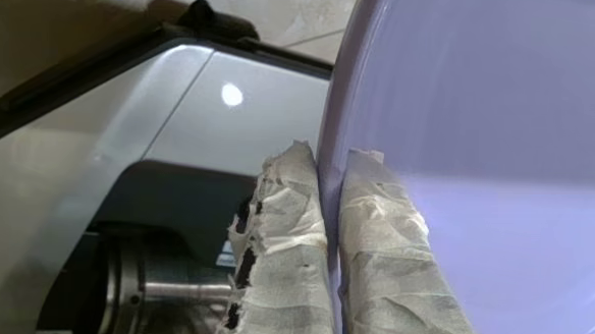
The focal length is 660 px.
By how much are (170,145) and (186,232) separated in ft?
0.267

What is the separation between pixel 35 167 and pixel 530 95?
14.41 inches

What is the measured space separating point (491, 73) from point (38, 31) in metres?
0.577

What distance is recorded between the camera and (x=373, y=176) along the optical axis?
120 millimetres

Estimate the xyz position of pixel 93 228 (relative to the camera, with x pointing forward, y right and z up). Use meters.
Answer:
(0.516, -0.162, -0.049)

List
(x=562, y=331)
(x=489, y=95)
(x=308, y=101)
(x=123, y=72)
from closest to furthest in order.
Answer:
(x=489, y=95) → (x=562, y=331) → (x=123, y=72) → (x=308, y=101)

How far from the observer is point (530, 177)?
179 mm

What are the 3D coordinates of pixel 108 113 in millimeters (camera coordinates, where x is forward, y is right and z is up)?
(452, -130, 36)

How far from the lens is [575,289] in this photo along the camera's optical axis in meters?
0.199

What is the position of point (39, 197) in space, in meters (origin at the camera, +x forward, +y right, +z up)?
(0.454, -0.180, -0.021)

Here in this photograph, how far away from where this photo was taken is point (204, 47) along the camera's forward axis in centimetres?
46.7

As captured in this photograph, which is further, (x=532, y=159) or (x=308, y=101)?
(x=308, y=101)

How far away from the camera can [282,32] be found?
2.541 ft

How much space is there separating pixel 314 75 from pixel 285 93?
0.027 m

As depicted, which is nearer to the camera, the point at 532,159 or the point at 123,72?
the point at 532,159

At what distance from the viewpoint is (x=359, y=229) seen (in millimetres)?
107

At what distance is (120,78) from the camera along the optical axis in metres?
0.449

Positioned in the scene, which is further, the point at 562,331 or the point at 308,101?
the point at 308,101

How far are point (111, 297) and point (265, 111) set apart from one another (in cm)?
21.4

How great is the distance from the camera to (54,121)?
44.3cm

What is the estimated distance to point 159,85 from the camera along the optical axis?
46.2 centimetres

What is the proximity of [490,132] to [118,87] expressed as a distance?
0.333m

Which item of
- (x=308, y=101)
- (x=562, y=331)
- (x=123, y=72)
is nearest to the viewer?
(x=562, y=331)
